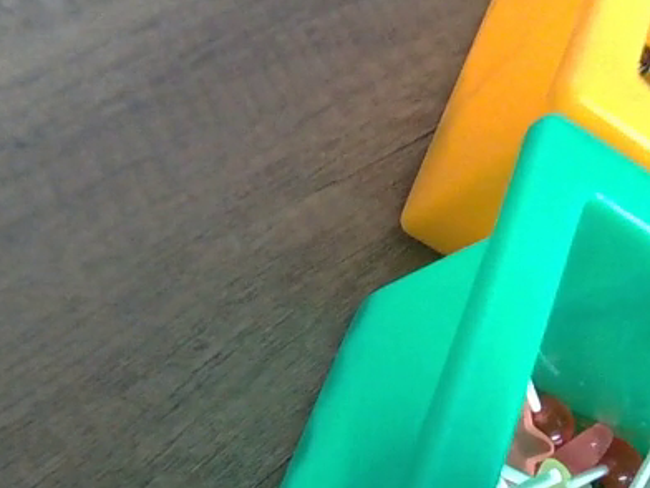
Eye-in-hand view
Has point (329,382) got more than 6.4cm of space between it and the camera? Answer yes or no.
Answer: Yes
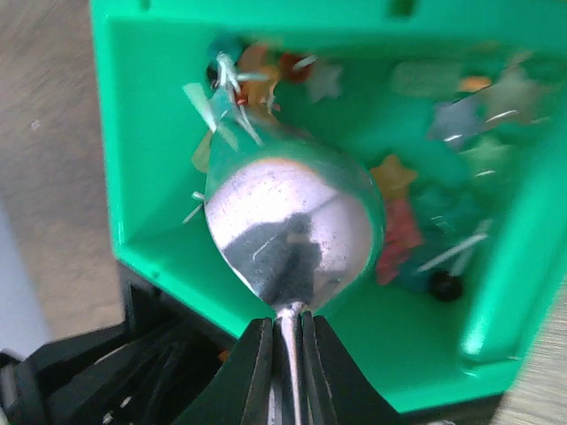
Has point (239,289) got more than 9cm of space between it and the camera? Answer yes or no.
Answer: Yes
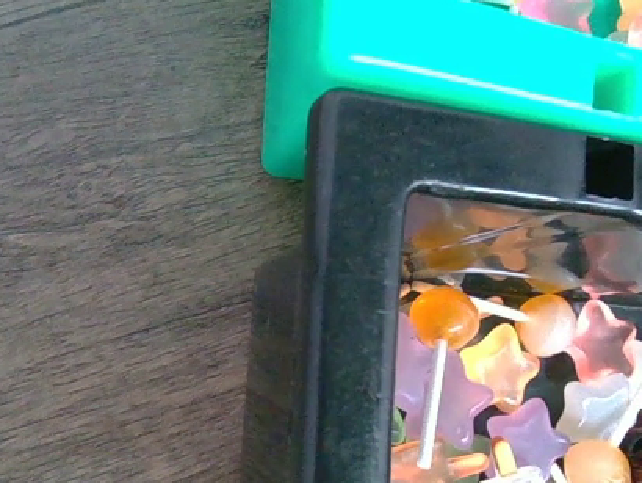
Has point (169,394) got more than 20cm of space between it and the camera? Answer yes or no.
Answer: No
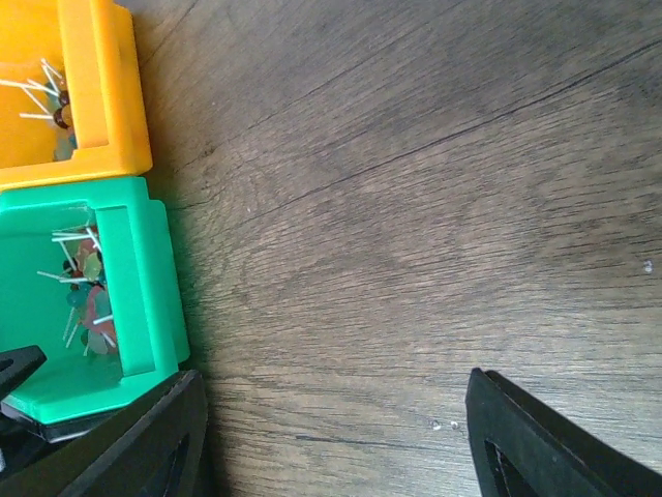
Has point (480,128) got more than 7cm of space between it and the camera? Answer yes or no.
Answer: Yes
